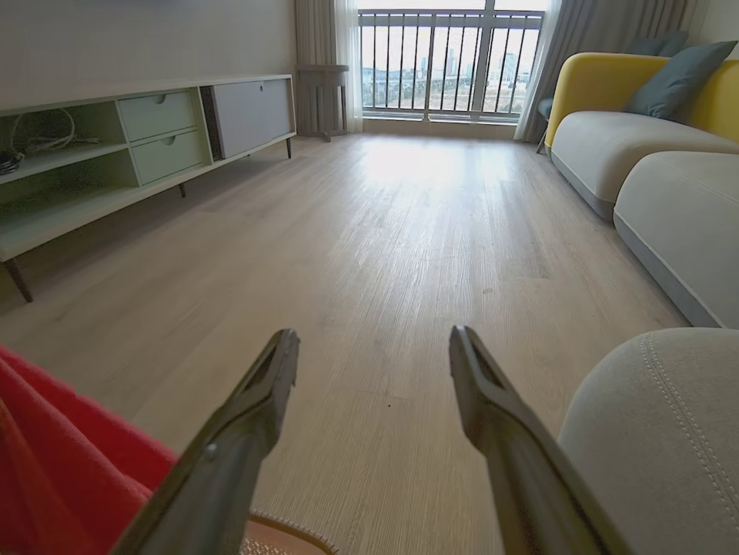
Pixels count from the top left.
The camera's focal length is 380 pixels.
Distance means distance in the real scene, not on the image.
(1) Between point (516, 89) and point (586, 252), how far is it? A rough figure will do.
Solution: roughly 8 ft
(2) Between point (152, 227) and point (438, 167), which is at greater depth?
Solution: Point (438, 167) is the more distant one.
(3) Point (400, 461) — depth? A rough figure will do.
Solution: 2 ft from the camera.
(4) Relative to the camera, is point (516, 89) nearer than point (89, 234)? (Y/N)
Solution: N
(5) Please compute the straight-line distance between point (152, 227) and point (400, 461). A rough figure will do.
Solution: Roughly 5 ft in a straight line.
